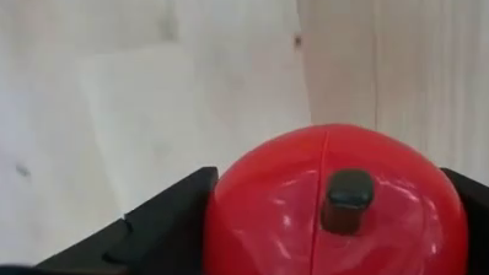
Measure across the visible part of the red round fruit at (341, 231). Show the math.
True size ≈ 5.2 cm
Edges: (205, 231), (466, 231)
Size in the image = 466 − 205 = 261 px
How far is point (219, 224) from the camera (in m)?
0.079
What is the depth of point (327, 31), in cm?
14.9
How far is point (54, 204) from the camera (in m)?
0.180
